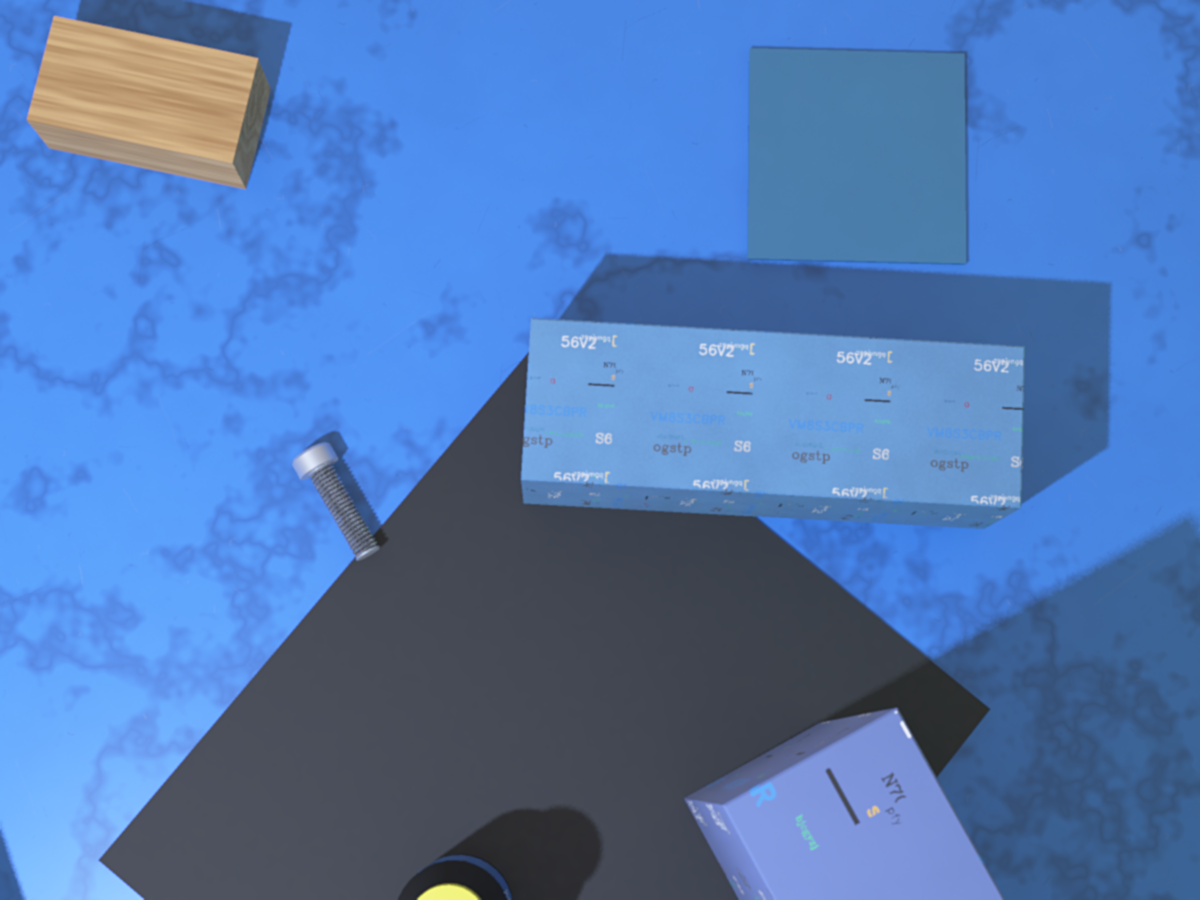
Taking depth into account, the bolt at (335, 497) and the tile at (856, 157) are 279 mm apart.
A string stretched from the surface at (744, 889) to the block at (149, 102) would measure 417 mm.
The camera is separated from the surface at (744, 889) by 815 mm.
The distance from the camera to the bolt at (335, 497) comes out to 900 mm.
